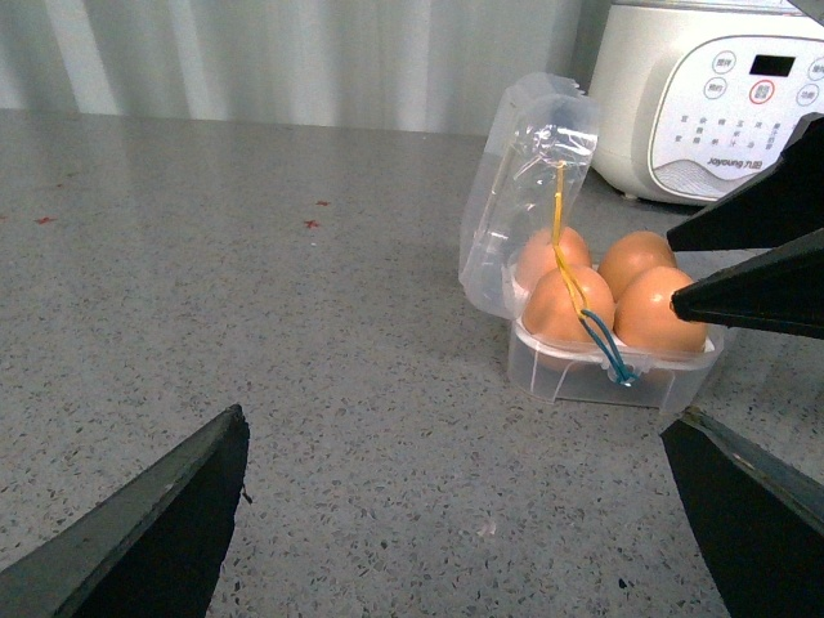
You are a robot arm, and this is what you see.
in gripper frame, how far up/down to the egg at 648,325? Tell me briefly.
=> It's 49 millimeters down in the gripper's frame.
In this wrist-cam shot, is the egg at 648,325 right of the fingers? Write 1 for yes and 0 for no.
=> 1
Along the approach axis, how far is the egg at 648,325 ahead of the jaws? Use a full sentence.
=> The gripper's remaining advance to be level with the egg at 648,325 is 119 millimeters.
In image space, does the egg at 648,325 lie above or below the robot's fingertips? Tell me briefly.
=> In the image, the egg at 648,325 is above the robot's fingertips.
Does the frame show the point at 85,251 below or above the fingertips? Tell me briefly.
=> The point at 85,251 appears above the fingertips in the frame.
